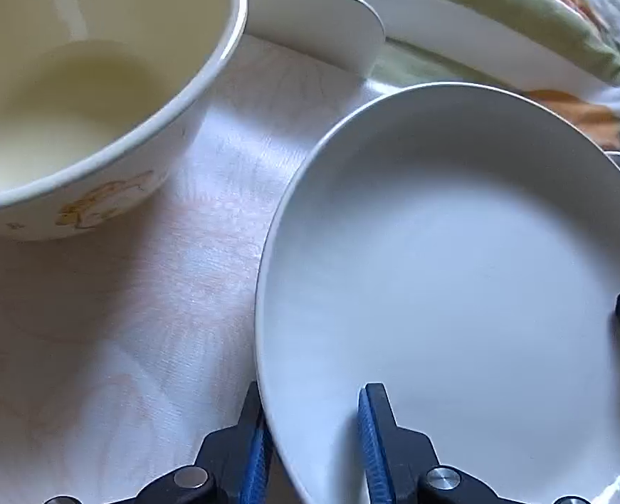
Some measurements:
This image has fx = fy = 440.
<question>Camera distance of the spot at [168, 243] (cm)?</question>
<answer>13.5 centimetres</answer>
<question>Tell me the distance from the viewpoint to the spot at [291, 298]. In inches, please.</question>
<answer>4.6 inches</answer>
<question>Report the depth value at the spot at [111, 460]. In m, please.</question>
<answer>0.108 metres</answer>
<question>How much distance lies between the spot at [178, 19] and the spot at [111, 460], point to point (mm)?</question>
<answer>135 millimetres</answer>
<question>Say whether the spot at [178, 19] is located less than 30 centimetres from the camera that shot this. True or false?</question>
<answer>true</answer>
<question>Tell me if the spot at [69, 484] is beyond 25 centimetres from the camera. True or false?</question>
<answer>false</answer>
